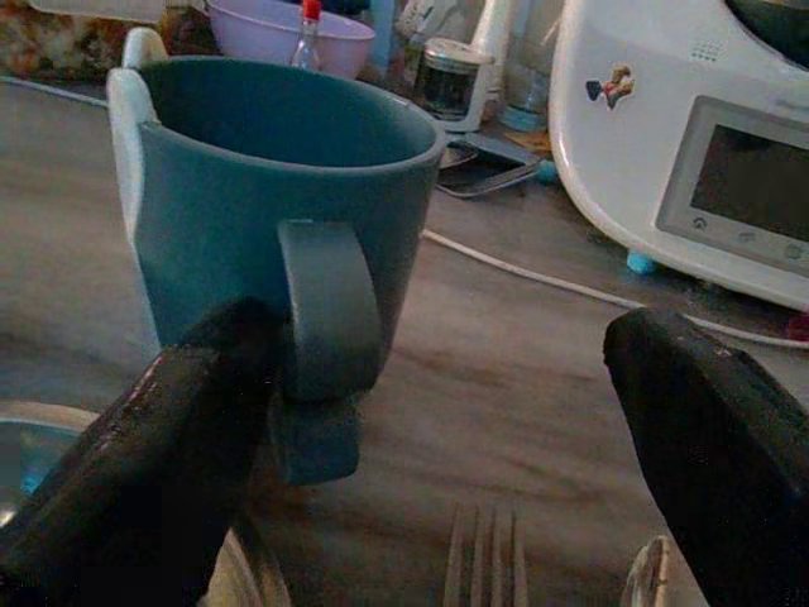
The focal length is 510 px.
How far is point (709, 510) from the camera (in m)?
0.07
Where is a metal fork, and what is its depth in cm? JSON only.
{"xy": [507, 582], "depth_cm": 13.0}
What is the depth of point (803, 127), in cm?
26.7
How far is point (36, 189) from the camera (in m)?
0.24
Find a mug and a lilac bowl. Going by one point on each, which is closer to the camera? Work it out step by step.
Mug: pixel (276, 183), depth ≈ 9.0 cm
Lilac bowl: pixel (259, 30), depth ≈ 38.7 cm
Compare the depths: 9.0 < 38.7
Closer: mug
